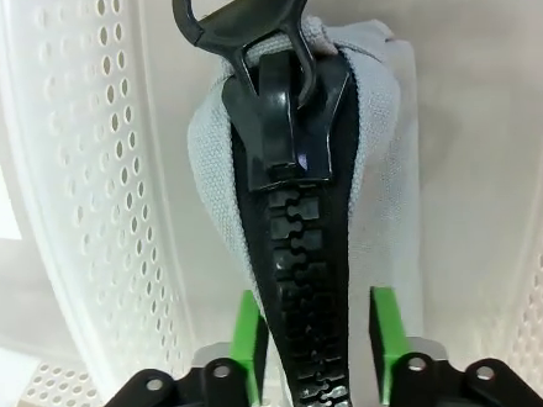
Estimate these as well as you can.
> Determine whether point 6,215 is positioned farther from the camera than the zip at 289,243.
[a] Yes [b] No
a
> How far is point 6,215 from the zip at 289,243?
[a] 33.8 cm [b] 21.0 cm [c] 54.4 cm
b
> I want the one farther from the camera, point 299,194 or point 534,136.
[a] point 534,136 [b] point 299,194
a
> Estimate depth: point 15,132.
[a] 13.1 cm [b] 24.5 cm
a
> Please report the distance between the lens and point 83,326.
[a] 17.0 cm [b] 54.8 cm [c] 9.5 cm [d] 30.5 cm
a
